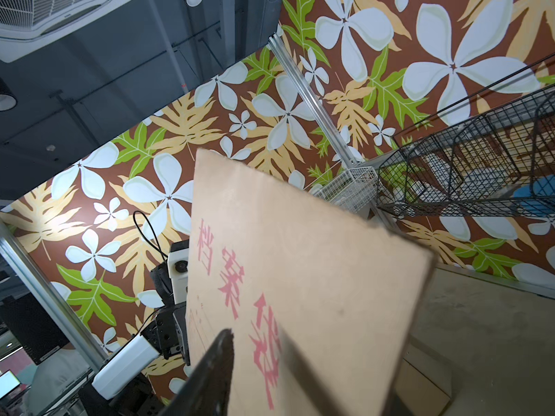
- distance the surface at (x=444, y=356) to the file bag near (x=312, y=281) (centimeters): 64.3
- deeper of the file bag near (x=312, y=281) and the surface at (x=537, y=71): surface at (x=537, y=71)
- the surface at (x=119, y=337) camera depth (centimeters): 74.2
